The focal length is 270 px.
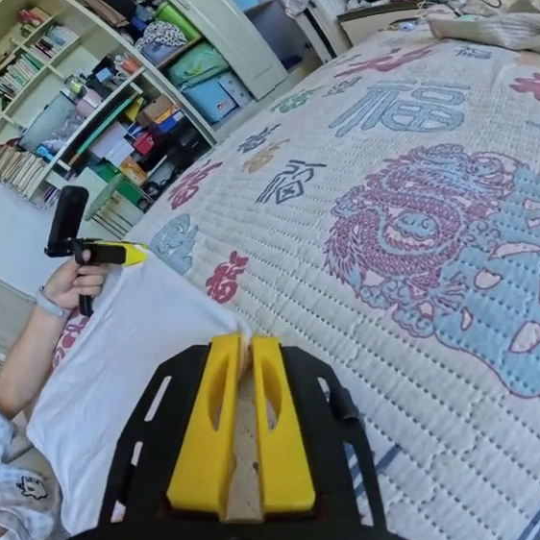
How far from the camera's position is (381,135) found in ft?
0.829

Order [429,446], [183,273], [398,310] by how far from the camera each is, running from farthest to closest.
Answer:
1. [183,273]
2. [398,310]
3. [429,446]

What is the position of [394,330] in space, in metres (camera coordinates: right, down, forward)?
(0.066, 0.028, 0.133)

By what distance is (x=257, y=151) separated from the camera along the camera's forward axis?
38.9 centimetres

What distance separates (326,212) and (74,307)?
419 mm

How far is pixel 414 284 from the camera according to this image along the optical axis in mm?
141

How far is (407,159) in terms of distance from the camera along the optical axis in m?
0.211

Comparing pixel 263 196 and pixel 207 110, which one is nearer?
pixel 263 196

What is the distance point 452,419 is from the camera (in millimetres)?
91

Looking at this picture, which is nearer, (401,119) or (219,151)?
(401,119)

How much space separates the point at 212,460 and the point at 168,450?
0.042 ft

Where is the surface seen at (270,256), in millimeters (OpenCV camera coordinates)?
(1, -12, 224)

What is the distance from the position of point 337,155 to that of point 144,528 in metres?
0.299

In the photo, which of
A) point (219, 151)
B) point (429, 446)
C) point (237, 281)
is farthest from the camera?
point (219, 151)

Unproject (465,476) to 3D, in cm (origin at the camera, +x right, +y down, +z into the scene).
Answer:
(8.5, 7.6, 7.3)

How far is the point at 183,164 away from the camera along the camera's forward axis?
7.059 feet

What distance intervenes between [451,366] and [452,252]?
6.7 cm

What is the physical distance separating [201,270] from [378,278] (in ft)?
0.601

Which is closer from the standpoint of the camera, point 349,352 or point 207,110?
point 349,352

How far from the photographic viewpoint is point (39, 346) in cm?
36.0

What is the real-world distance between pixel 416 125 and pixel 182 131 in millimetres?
1970

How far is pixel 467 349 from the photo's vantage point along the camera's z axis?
0.105m

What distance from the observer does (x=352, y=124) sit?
29.3cm
